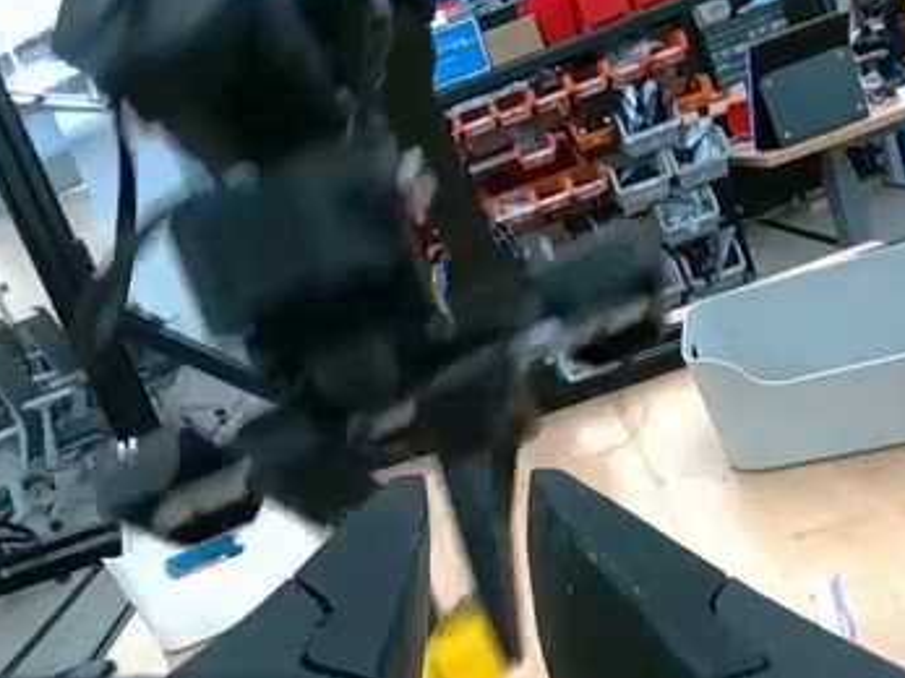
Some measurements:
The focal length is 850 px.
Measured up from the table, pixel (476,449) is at 17.4 cm.
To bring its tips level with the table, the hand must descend 21.5 cm.
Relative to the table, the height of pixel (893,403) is 2.7 cm.
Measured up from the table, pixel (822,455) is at 0.0 cm.
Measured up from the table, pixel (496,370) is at 19.2 cm.
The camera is 26.1 cm above the table.
